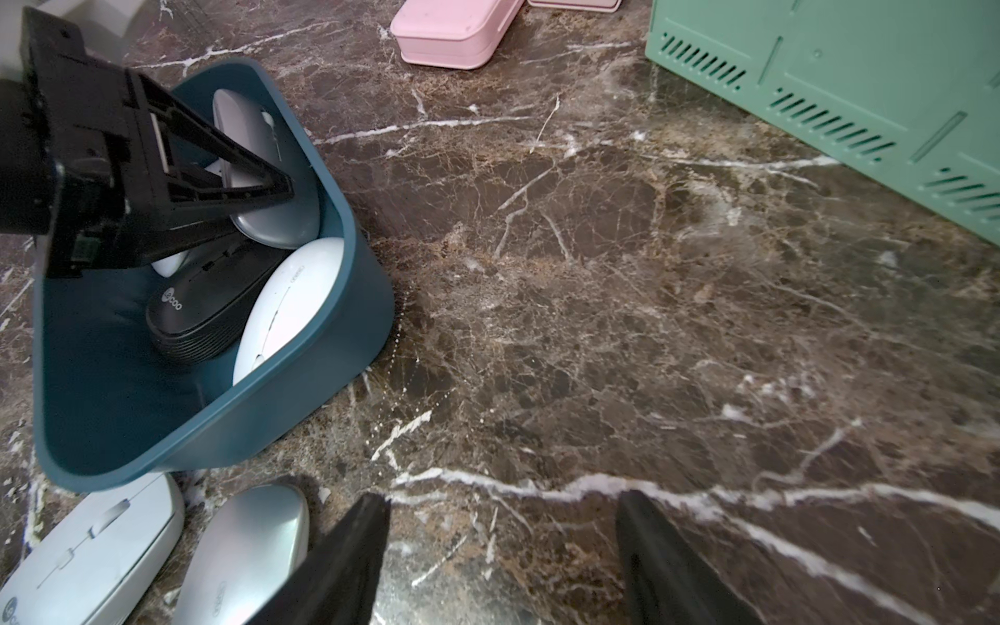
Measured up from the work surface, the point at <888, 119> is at 0.028 m.
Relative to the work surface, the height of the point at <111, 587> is 0.023 m.
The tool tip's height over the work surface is 0.075 m.
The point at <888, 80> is 0.042 m above the work surface.
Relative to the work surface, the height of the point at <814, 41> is 0.045 m.
